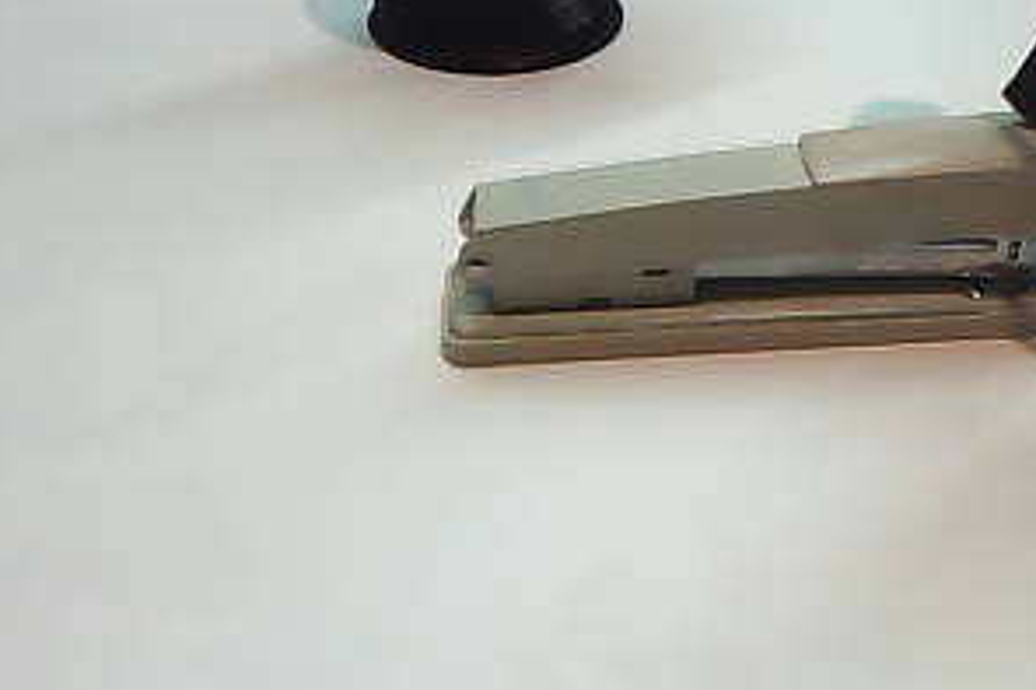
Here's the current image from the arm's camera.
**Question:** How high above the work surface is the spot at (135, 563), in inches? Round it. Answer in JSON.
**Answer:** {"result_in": 0}

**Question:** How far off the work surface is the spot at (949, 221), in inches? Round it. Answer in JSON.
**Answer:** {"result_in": 1}

